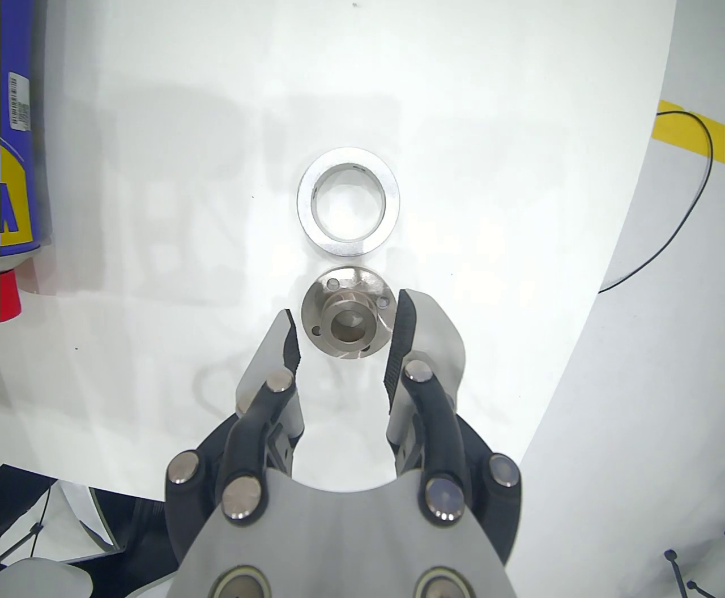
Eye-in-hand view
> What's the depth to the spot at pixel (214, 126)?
Around 13.9 cm.
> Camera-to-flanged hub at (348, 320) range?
It's about 14.6 cm away.
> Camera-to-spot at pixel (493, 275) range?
The camera is 16.7 cm from the spot at pixel (493, 275).
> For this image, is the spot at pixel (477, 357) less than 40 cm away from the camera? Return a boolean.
true
